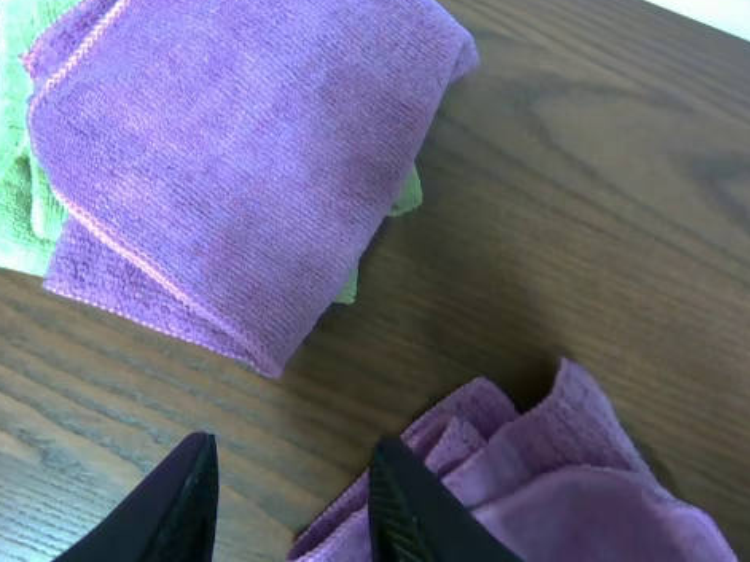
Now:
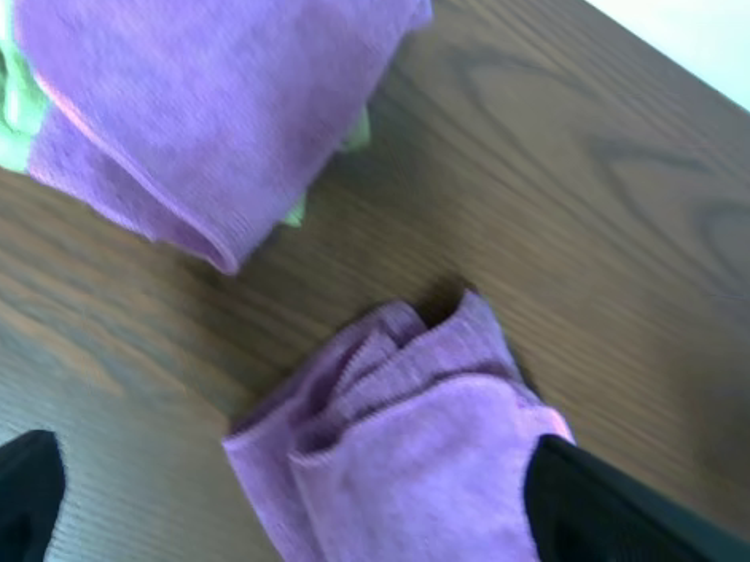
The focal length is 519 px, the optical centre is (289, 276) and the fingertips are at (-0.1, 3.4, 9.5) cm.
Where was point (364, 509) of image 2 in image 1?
out of view
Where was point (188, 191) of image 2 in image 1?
[217, 290]
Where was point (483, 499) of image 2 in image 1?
out of view
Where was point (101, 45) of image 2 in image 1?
[113, 146]
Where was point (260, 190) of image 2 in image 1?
[297, 279]
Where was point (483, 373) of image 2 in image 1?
[594, 465]
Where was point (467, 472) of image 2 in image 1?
out of view
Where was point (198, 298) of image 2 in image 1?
[247, 395]
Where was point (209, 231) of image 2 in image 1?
[241, 334]
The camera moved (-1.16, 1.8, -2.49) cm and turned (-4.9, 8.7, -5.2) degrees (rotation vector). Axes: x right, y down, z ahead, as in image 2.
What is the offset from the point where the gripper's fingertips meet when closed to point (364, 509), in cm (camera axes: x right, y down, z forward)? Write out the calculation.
In image 1: out of view, so can't triangulate
Depth by eye ≈ 22.0 cm
Right of the camera = (x − centre x) × depth ÷ focal length = (364 − 289) × 22.0 ÷ 519 = 3.2 cm
Down from the camera = (y − centre y) × depth ÷ focal length = (509 − 276) × 22.0 ÷ 519 = 9.9 cm
From the fingertips = (right, down, depth) − fingertips = (3.2, 9.9, 22.0) − (-0.1, 3.4, 9.5) = (3.3, 6.5, 12.5) cm
If I closed now, would that point be between the fingertips? no
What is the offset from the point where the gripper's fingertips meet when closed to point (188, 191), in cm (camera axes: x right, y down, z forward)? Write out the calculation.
In image 1: (217, 290)
Lens distortion: small
With the camera's turn undone = (217, 290) rotated by (4.9, -8.7, 5.2) degrees = (135, 235)
Parallax in x = 135 − 188 = -53 px
Pixels from centre = 135 − 289 = -154 px
Depth = (focal length × move right − pixels from centre × move ahead) ÷ parallax = (519 × (-1.16) − (-154) × (-2.49)) ÷ (-53) = (-602.04 − 383.46) ÷ (-53) = -985.5 ÷ (-53) = 18.6 cm
Right of the camera = (x − centre x) × depth ÷ focal length = (188 − 289) × 18.6 ÷ 519 = -3.6 cm
Down from the camera = (y − centre y) × depth ÷ focal length = (191 − 276) × 18.6 ÷ 519 = -3.0 cm
From the fingertips = (right, down, depth) − fingertips = (-3.6, -3.0, 18.6) − (-0.1, 3.4, 9.5) = (-3.5, -6.4, 9.1) cm
If I closed now, would that point be between the fingertips? no
